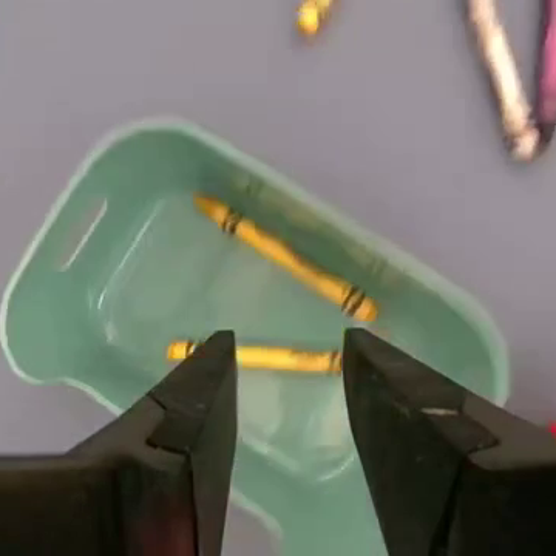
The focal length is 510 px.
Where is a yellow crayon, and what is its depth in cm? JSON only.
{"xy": [337, 291], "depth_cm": 21.0}
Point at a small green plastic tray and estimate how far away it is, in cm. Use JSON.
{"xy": [135, 278], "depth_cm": 22.7}
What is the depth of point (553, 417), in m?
0.206
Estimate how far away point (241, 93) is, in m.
0.224
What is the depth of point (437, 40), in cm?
21.4
